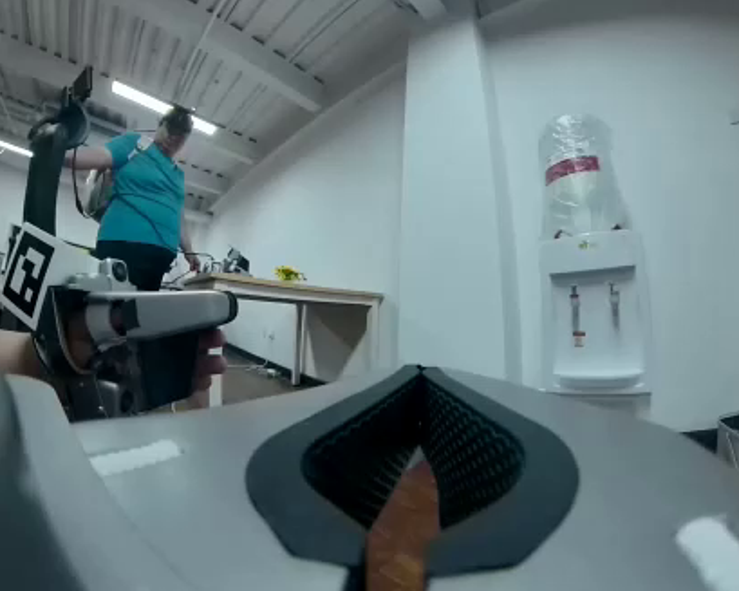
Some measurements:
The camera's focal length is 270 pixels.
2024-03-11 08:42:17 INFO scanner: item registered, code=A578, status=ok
Q1. Please estimate how far the dispenser at (593, 318) lies from the spot at pixel (546, 219).
A1. They're about 0.37 meters apart.

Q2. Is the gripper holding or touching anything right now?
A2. A pointed brownish-orange piece sits between the dark textured jaws, but it's unclear whether it is a held object or part of the gripper.

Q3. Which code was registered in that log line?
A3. The registered code was A578.

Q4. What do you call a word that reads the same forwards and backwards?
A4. A palindrome

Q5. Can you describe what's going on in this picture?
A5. This is a wide-angle view of a bright, white-walled room with a metal ceiling and strip lights. A person in a teal top stands on the left near a wooden table, and a white water dispenser stands against the wall on the right. In the foreground are gripper parts, with a hand and a device bearing a black-and-white square marker at the left.

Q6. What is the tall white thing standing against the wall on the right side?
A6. It's a water dispenser with a large plastic-wrapped bottle on top.

